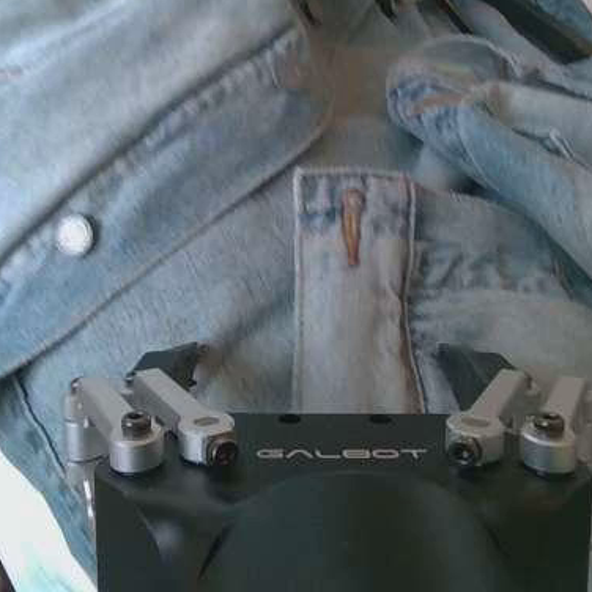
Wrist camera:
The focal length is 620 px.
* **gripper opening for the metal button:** 0.6 inches.
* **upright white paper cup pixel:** Can't see any upright white paper cup.
